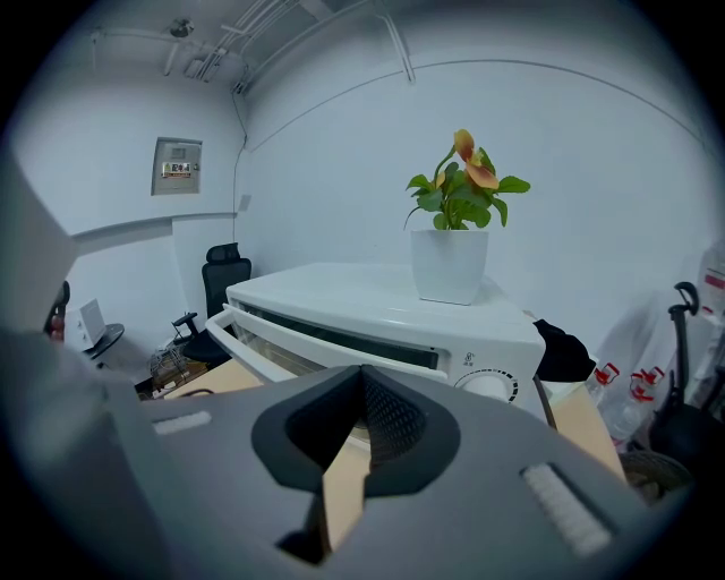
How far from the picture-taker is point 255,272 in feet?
5.579

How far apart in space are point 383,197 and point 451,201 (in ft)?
2.803

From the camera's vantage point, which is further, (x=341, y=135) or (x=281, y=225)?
(x=281, y=225)

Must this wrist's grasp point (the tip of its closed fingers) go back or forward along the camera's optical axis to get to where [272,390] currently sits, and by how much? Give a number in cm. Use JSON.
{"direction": "back", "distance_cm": 3.7}

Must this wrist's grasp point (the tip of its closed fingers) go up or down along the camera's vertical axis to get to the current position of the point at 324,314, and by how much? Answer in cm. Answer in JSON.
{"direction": "up", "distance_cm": 2.5}

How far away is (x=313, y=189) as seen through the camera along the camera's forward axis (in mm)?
1093

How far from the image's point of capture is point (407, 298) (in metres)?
0.171

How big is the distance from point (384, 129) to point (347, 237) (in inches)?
26.87

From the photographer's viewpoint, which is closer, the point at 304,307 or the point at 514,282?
the point at 304,307

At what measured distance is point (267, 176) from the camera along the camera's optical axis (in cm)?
129.0

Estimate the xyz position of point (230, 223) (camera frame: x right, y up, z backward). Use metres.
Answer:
(-1.370, 0.633, -1.456)

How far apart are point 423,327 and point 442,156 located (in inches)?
36.97

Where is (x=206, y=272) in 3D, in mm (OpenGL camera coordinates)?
(-1424, 114, -1239)

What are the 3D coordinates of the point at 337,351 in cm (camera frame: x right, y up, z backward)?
(-2.2, -5.5, -13.6)

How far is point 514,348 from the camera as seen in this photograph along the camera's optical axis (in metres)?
0.091

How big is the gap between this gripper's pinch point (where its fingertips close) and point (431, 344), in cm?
6.0

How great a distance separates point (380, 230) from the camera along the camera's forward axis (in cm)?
94.8

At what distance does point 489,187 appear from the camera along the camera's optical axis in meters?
0.104

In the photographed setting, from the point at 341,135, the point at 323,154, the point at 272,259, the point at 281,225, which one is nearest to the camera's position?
the point at 341,135

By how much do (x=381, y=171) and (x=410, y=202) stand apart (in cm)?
25.0

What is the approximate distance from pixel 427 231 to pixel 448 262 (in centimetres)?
3.1

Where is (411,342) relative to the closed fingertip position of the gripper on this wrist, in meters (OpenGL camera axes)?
(0.045, 0.008, -0.021)

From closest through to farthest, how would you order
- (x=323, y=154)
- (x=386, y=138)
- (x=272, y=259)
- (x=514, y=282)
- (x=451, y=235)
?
(x=451, y=235) < (x=514, y=282) < (x=386, y=138) < (x=323, y=154) < (x=272, y=259)

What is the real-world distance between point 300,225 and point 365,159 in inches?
26.25

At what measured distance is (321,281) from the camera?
9.36 inches

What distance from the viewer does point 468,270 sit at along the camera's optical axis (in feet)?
0.432

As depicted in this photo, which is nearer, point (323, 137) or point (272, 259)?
point (323, 137)
